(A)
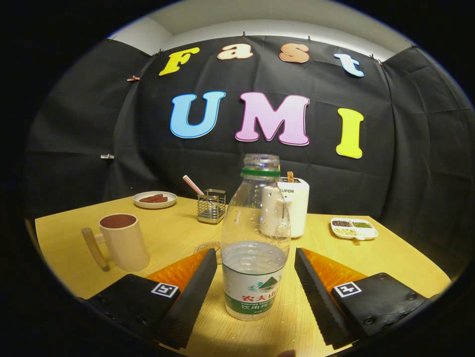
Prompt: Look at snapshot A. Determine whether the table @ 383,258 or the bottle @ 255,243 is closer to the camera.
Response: The bottle.

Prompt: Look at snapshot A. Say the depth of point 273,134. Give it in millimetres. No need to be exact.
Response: 694 millimetres.

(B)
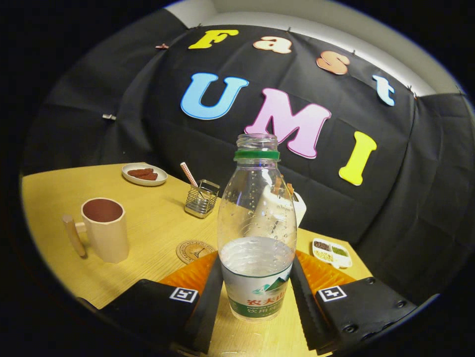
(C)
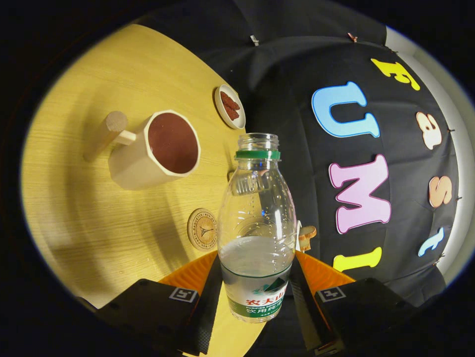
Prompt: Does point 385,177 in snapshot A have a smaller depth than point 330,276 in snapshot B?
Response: Nope.

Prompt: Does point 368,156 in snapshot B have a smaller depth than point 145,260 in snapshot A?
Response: Nope.

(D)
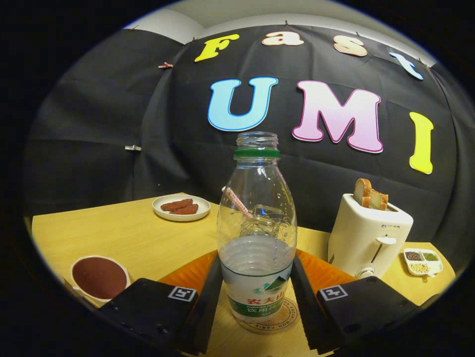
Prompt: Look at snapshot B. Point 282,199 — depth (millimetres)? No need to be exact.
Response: 101 millimetres.

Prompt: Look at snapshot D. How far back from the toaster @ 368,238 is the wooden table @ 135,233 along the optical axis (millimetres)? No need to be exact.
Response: 179 millimetres.

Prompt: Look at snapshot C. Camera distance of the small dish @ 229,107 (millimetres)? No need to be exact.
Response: 587 millimetres.

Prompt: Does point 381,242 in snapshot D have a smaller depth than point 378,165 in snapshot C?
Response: Yep.

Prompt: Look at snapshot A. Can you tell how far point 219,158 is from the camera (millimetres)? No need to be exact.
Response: 760 millimetres.

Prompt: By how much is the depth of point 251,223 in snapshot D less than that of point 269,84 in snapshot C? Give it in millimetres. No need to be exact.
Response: 586 millimetres.

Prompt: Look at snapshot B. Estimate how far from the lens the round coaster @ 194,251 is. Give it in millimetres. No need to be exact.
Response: 286 millimetres.

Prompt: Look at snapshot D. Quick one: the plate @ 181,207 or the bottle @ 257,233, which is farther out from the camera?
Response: The plate.

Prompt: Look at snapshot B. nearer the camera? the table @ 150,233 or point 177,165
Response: The table @ 150,233.

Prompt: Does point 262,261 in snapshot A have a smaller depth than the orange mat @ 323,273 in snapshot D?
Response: Nope.

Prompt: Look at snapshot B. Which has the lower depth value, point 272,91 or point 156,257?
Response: Point 156,257.

